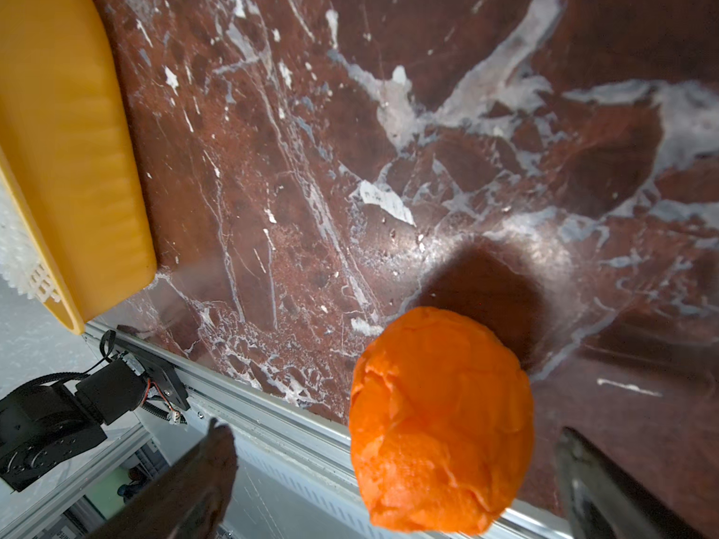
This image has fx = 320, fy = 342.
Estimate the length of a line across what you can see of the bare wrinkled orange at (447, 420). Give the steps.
Actual size ≈ 5.7 cm
Edges: (349, 417), (532, 423)
Apparent size = √((532 − 349)² + (423 − 417)²) = 183 px
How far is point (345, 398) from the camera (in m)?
0.210
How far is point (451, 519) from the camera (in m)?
0.087
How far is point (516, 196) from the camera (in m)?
0.102
